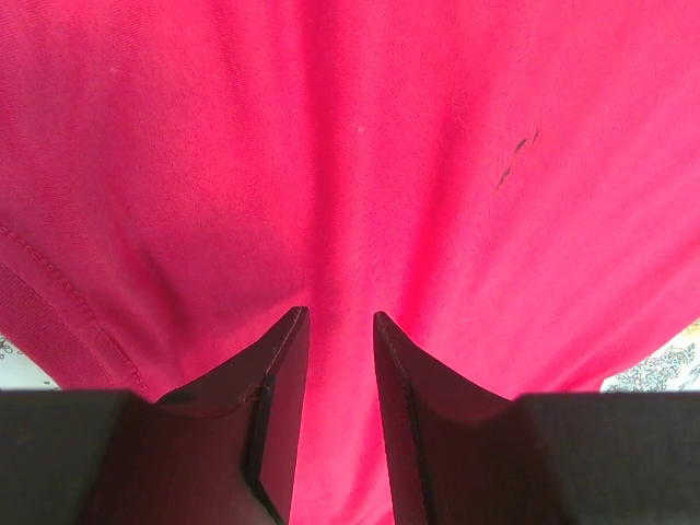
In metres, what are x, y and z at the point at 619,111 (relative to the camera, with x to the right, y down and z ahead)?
(0.127, -0.071, 0.194)

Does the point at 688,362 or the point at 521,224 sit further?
the point at 688,362

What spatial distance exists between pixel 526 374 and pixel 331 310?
0.474ft

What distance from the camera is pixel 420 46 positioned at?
0.147 m

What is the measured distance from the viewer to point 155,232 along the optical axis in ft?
0.489

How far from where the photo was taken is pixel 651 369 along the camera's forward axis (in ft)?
1.014

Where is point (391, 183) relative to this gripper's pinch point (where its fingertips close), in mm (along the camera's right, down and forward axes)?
(21, -50, 18)

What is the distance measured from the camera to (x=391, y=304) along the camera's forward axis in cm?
19.6

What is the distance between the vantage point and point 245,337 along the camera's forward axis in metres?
0.180

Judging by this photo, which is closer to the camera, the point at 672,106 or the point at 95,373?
the point at 95,373

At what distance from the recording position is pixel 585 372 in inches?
10.88

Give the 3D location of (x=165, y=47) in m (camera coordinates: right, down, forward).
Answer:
(-0.052, -0.065, 0.125)

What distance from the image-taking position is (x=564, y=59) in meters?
0.171

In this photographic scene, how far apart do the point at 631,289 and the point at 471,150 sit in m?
0.162

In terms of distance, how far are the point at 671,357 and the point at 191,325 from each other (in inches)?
13.18

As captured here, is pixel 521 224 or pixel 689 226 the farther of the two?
pixel 689 226

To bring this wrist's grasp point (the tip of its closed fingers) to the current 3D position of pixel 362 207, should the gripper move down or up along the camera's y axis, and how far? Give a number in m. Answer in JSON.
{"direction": "up", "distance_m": 0.041}

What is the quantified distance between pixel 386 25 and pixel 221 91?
0.058 meters

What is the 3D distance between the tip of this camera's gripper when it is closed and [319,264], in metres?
0.033

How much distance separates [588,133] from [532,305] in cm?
9.0

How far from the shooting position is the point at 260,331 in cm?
18.1

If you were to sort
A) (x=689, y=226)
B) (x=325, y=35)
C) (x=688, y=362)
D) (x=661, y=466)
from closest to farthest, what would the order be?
(x=661, y=466)
(x=325, y=35)
(x=689, y=226)
(x=688, y=362)

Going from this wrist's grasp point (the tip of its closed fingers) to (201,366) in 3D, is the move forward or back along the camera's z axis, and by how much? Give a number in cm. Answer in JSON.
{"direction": "forward", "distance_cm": 3.0}

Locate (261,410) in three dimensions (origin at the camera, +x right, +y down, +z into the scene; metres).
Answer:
(-0.013, 0.024, 0.071)

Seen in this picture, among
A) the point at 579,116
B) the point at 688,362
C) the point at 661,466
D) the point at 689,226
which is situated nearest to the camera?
the point at 661,466

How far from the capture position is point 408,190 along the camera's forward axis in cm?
17.1

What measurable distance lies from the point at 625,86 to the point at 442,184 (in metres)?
0.098
